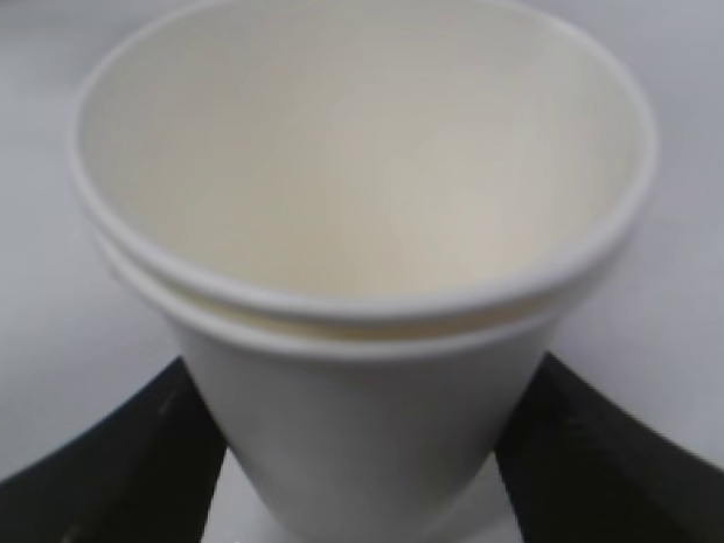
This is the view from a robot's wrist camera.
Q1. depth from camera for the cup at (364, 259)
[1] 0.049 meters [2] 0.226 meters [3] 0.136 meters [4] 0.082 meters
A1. 3

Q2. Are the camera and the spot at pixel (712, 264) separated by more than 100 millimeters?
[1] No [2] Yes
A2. 2

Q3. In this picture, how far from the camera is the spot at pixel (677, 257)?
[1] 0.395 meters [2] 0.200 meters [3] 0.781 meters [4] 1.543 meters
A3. 2

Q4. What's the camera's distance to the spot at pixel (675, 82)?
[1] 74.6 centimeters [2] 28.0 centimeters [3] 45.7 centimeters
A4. 2

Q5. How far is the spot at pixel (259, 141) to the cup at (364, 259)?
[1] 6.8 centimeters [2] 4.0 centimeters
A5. 2

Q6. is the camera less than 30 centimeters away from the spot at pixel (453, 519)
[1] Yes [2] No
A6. 1

